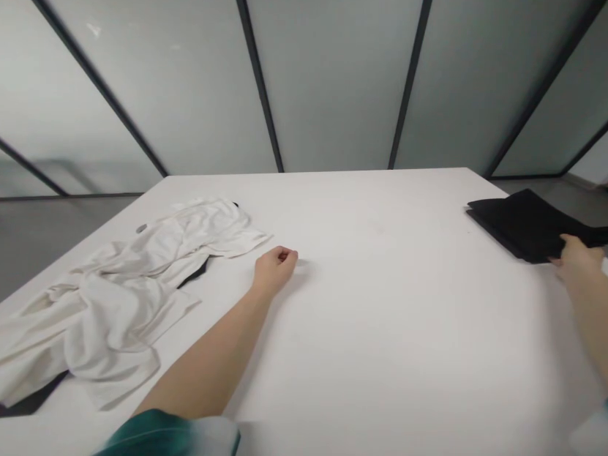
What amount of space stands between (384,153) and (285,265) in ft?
6.478

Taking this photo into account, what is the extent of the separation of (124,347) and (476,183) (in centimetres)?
105.3

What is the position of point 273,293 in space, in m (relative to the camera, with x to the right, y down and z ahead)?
(-0.049, 0.150, 0.400)

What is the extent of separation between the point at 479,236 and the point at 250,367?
58.9cm

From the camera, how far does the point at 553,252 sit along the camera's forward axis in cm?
42.3

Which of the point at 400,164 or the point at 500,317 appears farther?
the point at 400,164

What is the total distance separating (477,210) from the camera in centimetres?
58.5

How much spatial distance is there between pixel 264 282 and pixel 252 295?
1.30 inches

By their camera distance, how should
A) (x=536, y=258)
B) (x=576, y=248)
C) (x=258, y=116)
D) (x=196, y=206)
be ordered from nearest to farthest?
(x=576, y=248), (x=536, y=258), (x=196, y=206), (x=258, y=116)

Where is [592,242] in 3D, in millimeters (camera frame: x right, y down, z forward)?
(596, 40, 388)

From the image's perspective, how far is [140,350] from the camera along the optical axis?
365 mm

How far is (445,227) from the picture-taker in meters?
0.549

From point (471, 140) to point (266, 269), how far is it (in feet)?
7.165

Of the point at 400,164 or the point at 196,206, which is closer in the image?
the point at 196,206

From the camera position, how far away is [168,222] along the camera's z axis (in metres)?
0.595

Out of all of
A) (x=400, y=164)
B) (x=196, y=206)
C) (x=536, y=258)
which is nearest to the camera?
(x=536, y=258)

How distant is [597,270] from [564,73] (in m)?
2.269

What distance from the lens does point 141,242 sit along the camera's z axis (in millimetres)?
529

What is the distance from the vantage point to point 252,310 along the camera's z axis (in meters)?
0.365

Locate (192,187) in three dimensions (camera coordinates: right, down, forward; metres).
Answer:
(-0.370, -0.180, 0.840)

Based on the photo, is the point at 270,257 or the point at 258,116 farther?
the point at 258,116

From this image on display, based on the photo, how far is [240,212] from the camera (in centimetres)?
67.2

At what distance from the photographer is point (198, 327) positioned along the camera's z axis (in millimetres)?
412
